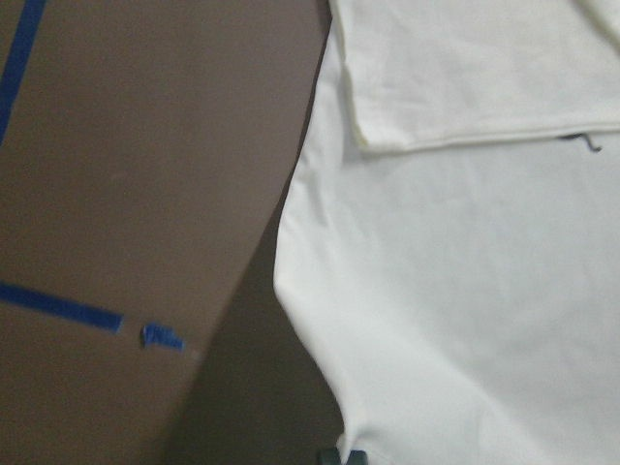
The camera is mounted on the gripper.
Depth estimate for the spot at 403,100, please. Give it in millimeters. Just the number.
275

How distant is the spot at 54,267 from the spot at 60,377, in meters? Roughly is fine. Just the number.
0.06

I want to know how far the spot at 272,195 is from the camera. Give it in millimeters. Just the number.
267

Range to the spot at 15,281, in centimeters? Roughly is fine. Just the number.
25

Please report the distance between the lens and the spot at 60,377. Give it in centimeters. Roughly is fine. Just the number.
26

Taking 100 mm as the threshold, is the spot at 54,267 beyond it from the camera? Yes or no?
yes

